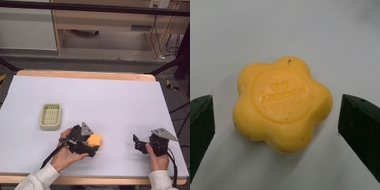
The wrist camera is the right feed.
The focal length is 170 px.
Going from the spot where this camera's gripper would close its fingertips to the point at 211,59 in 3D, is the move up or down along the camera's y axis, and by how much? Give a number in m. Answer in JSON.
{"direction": "up", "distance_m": 0.039}

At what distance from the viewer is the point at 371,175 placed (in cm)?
12.7

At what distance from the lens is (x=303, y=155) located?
0.124m

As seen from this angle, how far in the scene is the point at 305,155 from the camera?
12.5cm

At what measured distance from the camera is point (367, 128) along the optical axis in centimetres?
8.2

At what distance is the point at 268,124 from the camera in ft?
0.316

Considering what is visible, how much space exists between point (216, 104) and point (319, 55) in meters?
0.101

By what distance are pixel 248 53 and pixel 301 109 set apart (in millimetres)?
81

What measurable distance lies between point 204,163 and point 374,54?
173mm

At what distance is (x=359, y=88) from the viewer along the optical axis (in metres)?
0.155

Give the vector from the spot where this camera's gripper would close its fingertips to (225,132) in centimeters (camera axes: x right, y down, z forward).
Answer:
(-3.7, 2.1, 0.9)

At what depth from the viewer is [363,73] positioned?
162 millimetres

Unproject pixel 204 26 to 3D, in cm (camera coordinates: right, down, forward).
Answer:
(-8.0, -6.9, 16.1)

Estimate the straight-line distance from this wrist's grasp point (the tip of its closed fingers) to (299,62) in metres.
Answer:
0.033

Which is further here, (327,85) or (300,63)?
(327,85)

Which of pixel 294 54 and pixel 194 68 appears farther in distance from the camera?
pixel 294 54

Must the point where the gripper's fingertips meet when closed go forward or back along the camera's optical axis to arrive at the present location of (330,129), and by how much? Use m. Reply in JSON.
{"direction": "forward", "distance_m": 0.024}

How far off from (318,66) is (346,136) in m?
0.078

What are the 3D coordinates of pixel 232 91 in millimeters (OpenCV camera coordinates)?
(-43, -3, 136)

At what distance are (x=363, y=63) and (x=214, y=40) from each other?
0.139 m

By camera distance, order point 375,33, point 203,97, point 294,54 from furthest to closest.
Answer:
point 375,33 → point 294,54 → point 203,97

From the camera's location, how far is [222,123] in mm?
124

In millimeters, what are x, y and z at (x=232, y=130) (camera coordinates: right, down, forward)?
(-39, 27, 123)

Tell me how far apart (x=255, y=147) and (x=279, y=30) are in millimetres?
114

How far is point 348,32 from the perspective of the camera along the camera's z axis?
7.14 inches

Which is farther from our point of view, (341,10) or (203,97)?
(341,10)

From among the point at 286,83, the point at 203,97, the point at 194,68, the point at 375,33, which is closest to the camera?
the point at 203,97
